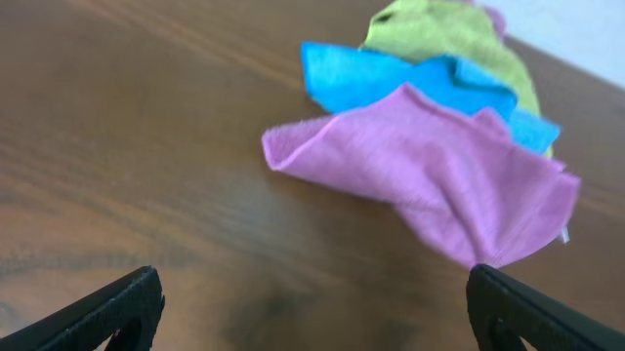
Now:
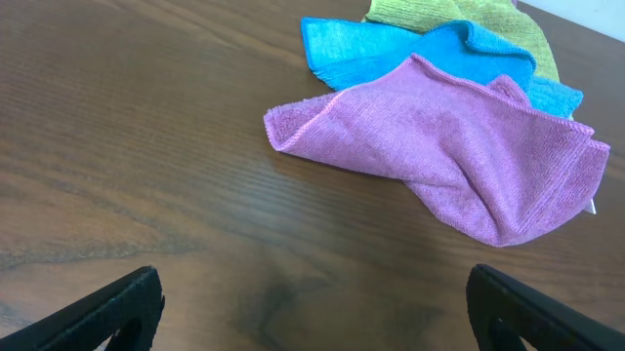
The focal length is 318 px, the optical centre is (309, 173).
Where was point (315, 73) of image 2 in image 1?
[312, 97]
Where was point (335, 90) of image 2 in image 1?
[330, 114]
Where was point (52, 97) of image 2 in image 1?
[61, 109]
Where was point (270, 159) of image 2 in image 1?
[266, 177]
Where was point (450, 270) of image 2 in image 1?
[431, 290]
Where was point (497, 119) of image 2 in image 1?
[480, 149]
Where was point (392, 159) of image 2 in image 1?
[380, 182]
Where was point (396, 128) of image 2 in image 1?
[386, 154]
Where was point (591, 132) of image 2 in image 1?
[562, 166]
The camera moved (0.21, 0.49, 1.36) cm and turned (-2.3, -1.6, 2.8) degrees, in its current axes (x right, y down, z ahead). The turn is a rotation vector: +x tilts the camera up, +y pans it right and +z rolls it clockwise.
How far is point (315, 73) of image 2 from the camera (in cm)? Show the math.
Same point in image 1: (312, 97)
Lens distortion: small
Without the rotation = (312, 97) rotated by (2.3, 1.6, -2.8) degrees = (317, 83)
Disparity in y = 83 - 73 = 10 px
Pixels from centre = 83 - 173 = -90 px
Depth = (focal length * move down - pixels from centre * move ahead) / disparity = (318 * 0.49 - (-90) * 1.36) / 10 = (155.82 - (-122.4)) / 10 = 278.22 / 10 = 27.8 cm
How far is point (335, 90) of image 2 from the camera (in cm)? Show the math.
Same point in image 1: (330, 114)
Lens distortion: small
Without the rotation = (330, 114) rotated by (2.3, 1.6, -2.8) degrees = (336, 99)
Disparity in y = 99 - 90 = 9 px, too small to triangulate
Depth by eye ≈ 28.4 cm
